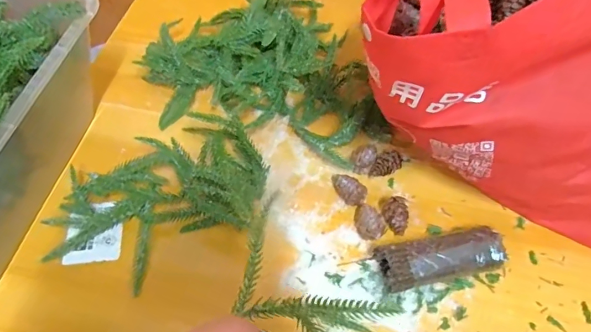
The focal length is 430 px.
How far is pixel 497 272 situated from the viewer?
14.92 inches

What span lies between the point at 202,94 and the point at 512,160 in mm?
323

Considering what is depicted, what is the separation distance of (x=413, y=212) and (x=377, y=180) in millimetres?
47

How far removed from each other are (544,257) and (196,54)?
41.1 cm

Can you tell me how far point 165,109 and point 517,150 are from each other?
0.348 m

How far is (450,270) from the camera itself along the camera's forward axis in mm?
361

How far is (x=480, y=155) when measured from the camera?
349 millimetres

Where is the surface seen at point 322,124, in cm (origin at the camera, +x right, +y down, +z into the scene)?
(2.9, -4.5, 46.4)

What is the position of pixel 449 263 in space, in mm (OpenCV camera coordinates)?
(130, 82, 360)

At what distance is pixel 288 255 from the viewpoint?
376mm

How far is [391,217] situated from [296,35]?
222 mm

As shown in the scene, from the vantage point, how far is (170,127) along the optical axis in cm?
45.9

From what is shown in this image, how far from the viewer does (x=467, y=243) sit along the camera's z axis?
1.209 ft

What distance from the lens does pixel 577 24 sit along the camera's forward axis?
0.273m

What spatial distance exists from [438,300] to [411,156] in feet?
0.486

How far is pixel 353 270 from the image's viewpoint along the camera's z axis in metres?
0.373

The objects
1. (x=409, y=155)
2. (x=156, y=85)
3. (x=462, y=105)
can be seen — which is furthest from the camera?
(x=156, y=85)

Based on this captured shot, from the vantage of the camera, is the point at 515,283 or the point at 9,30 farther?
the point at 515,283

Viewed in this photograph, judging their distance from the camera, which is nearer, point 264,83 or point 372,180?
point 372,180

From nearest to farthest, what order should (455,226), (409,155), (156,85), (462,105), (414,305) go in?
(462,105)
(414,305)
(455,226)
(409,155)
(156,85)

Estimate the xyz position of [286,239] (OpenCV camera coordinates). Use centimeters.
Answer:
(-0.8, 6.7, 38.5)

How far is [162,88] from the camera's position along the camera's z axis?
0.498 m

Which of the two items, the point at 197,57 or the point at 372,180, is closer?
the point at 372,180
